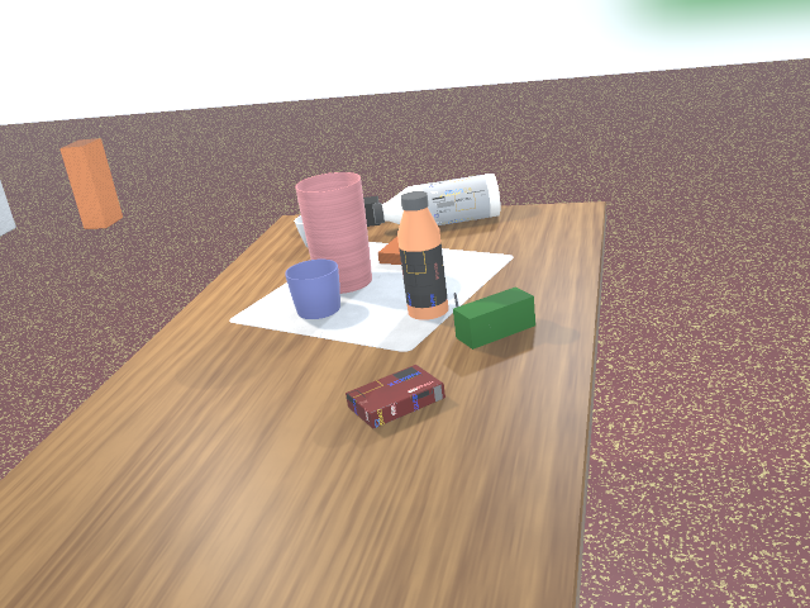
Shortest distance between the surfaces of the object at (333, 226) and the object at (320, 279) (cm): 1.2 cm
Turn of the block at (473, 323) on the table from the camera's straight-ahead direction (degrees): 65 deg
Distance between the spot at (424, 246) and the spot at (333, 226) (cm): 14.8 cm
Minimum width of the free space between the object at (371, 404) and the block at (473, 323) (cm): 7.6 cm
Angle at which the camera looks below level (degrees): 24 deg
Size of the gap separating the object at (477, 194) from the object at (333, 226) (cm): 12.3 cm
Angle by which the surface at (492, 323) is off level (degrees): 90 deg
